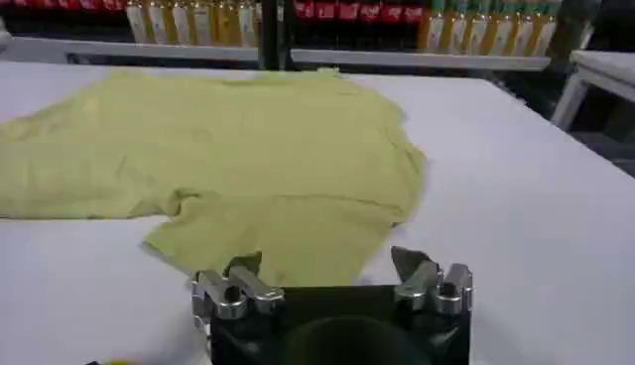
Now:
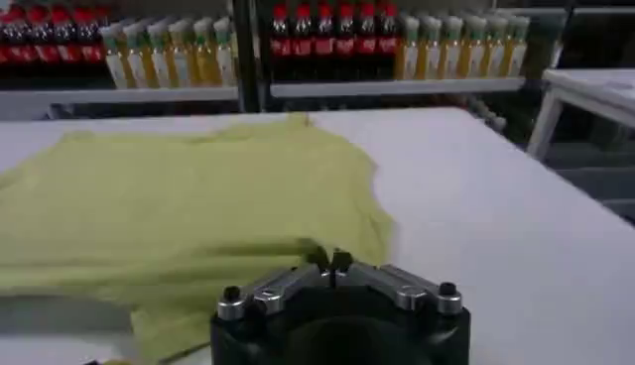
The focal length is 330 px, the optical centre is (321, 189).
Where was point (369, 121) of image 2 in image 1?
[395, 85]
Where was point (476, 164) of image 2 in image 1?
[503, 130]
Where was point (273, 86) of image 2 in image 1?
[293, 50]
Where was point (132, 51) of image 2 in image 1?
[153, 3]
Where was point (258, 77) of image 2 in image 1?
[279, 40]
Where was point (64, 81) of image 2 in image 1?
[83, 30]
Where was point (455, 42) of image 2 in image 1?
[483, 15]
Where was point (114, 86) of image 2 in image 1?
[133, 38]
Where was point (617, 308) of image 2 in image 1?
out of view
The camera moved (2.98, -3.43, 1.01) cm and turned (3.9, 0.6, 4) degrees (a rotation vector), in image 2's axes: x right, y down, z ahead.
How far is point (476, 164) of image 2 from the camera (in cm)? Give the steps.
In image 1: (503, 130)
Lens distortion: small
Without the rotation = (503, 130) rotated by (-3.9, -0.6, -4) degrees = (493, 141)
Shift in y = 141 - 164 = -23 px
Pixels from centre = 141 - 189 = -48 px
Depth = (focal length × move down - pixels from centre × move ahead) / shift = (330 × (-3.43) - (-48) × 1.01) / (-23) = (-1131.9 - (-48.48)) / (-23) = -1083.42 / (-23) = 47.1 cm
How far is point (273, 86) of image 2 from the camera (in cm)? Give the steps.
In image 1: (293, 50)
Lens distortion: small
Without the rotation = (293, 50) rotated by (-3.9, -0.6, -4) degrees = (282, 78)
Shift in x = 282 - 273 = 9 px, too small to triangulate
Estimated depth ≈ 109.4 cm
